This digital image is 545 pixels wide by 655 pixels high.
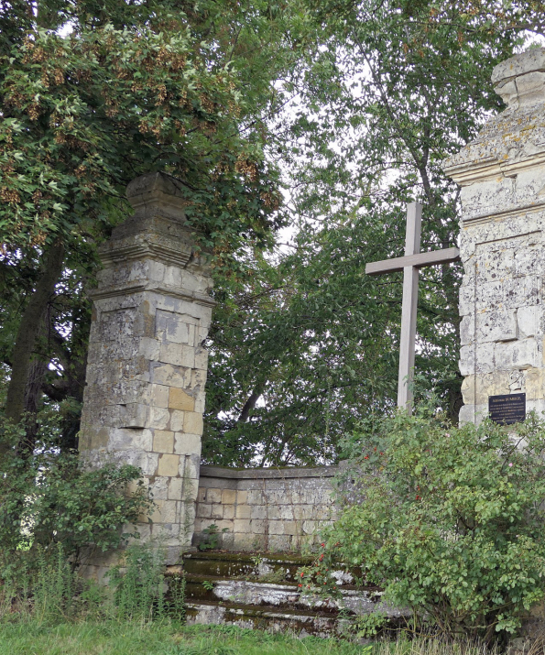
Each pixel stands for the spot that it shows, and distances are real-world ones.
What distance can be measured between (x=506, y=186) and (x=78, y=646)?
16.2ft

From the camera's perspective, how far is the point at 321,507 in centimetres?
768

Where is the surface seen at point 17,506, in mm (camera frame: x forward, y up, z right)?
(7607, -1741, -2479)

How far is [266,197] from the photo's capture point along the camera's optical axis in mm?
8737

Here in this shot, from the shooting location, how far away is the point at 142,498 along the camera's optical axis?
300 inches

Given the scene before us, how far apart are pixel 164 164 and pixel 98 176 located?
94 centimetres

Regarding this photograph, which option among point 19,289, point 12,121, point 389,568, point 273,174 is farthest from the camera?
point 19,289

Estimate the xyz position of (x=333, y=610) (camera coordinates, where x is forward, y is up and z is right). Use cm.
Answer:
(629, -231, 50)

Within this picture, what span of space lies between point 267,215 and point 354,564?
15.6 ft

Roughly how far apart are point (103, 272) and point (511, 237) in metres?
4.49

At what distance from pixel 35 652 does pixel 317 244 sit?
30.6 feet

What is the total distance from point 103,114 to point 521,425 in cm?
563

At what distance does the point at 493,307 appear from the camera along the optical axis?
6255 millimetres

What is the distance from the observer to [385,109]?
13.0 m

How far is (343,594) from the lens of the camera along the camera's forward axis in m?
6.11

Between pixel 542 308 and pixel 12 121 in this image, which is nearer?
pixel 542 308

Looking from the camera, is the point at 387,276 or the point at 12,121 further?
the point at 387,276

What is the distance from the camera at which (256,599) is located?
6.83 meters

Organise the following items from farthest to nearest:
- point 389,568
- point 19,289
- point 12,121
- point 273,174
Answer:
point 19,289
point 273,174
point 12,121
point 389,568

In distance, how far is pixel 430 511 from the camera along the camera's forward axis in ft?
16.9

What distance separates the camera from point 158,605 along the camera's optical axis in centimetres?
699

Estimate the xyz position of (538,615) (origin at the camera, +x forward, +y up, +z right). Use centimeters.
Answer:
(547, -206, 190)

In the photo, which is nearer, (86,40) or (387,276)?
(86,40)
